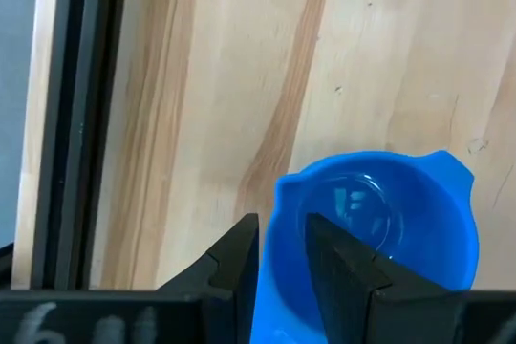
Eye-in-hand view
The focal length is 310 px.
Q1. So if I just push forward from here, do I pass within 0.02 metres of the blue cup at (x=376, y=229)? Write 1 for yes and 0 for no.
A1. 0

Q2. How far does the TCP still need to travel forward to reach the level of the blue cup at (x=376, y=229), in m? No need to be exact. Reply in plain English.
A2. 0.03 metres.

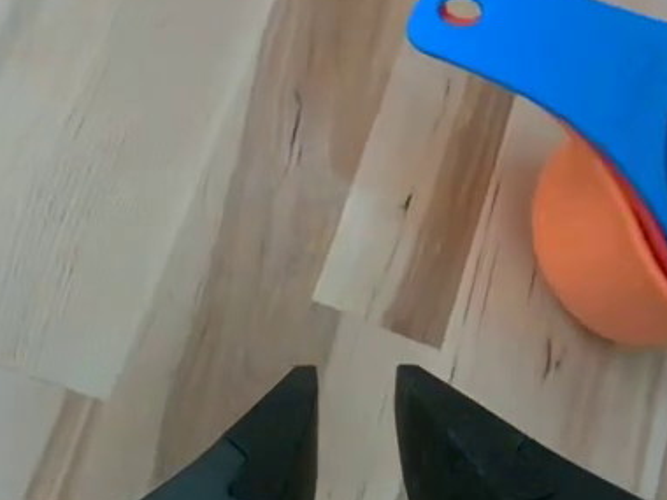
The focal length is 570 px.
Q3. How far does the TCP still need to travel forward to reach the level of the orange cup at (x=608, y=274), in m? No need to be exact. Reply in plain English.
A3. 0.05 metres.

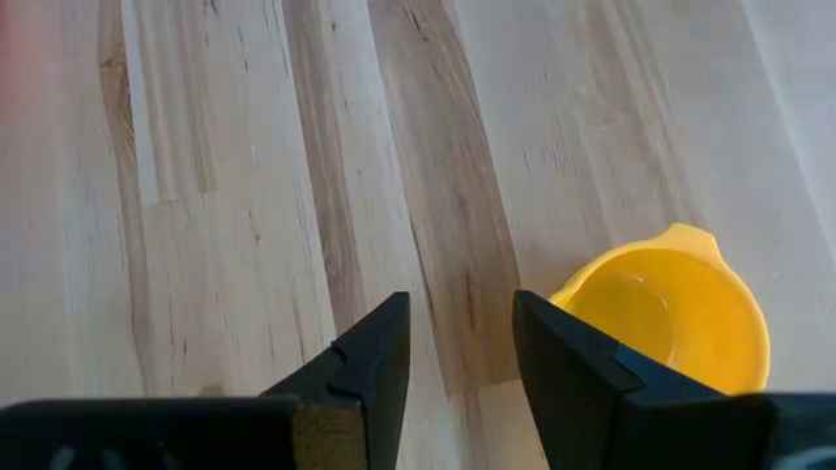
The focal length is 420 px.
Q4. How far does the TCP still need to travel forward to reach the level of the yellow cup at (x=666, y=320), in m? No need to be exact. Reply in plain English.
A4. 0.06 metres.

